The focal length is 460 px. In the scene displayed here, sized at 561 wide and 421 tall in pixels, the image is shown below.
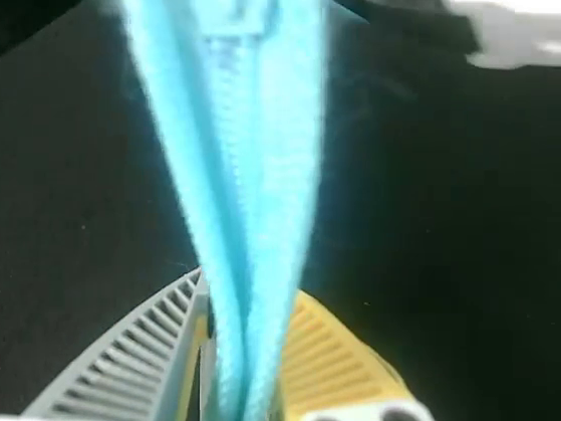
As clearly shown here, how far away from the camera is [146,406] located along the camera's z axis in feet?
0.28

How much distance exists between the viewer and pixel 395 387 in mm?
92

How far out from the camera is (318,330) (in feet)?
0.37

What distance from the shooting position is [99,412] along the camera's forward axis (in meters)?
0.08

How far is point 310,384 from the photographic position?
9.4 centimetres

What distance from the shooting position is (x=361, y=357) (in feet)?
0.33

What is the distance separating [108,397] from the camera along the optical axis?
3.39 inches

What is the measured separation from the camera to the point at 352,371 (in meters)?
0.10
